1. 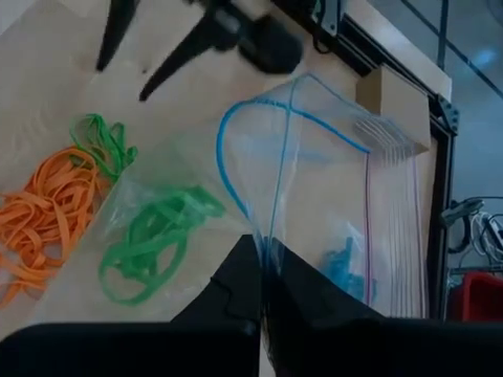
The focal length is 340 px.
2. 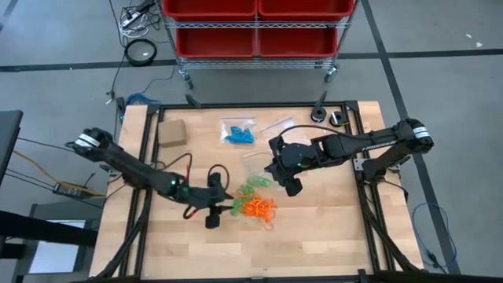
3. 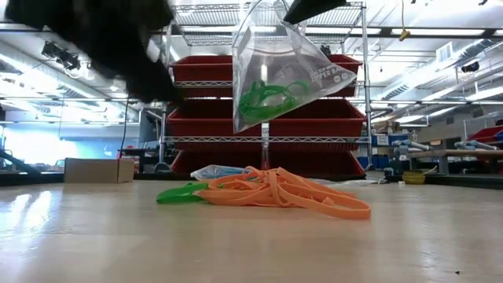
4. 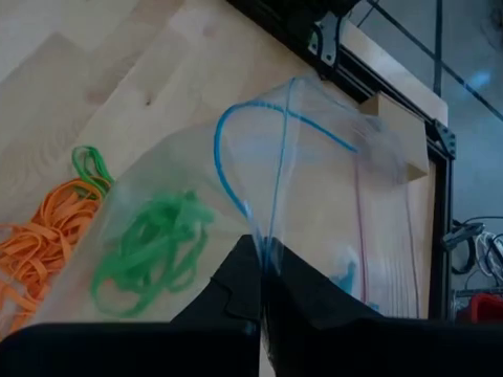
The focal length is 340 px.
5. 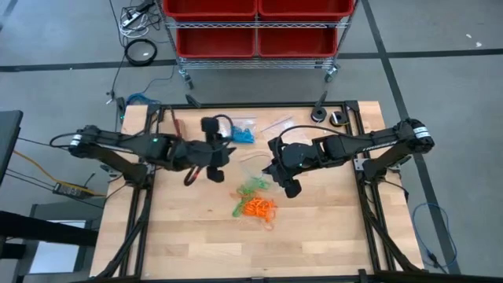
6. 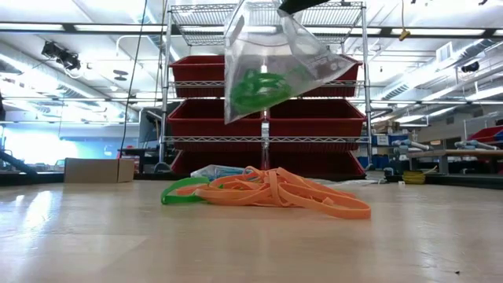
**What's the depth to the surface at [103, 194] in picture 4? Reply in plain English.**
The surface at [103, 194] in picture 4 sits about 31.3 cm away.

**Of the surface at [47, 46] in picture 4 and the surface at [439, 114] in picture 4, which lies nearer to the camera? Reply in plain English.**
The surface at [47, 46] in picture 4 is nearer the lens.

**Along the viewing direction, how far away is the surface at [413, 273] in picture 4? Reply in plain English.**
That's 52.5 cm.

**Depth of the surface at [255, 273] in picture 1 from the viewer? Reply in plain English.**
It's roughly 7.6 cm from the lens.

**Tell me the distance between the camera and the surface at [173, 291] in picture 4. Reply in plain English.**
The camera is 31.9 cm from the surface at [173, 291] in picture 4.

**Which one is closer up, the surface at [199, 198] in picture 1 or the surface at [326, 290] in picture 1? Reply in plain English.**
The nearer one is the surface at [326, 290] in picture 1.

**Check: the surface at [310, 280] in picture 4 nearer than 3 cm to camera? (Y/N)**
N

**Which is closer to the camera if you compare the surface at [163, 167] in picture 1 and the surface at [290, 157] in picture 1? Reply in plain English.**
The surface at [163, 167] in picture 1, I think.

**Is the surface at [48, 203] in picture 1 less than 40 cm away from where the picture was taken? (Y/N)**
Y

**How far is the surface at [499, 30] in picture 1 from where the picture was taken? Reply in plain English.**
Close to 343.6 cm.

